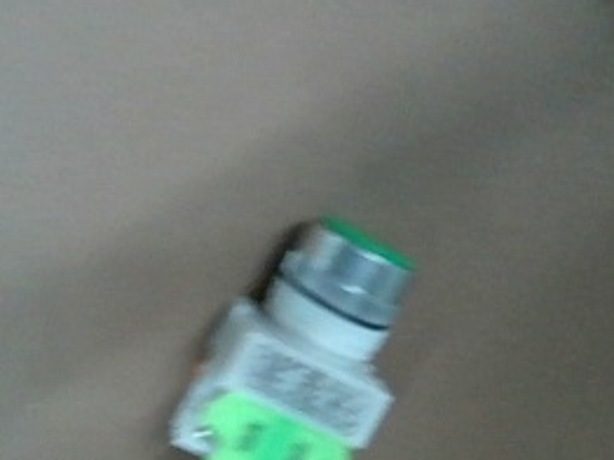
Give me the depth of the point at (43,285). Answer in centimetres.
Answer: 21.5
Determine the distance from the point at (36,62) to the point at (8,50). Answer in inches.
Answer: 0.3
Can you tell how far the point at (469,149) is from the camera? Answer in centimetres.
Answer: 22.5
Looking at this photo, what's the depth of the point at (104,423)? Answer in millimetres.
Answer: 225
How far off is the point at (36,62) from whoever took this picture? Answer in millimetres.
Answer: 204
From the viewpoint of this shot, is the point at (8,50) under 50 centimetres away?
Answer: yes
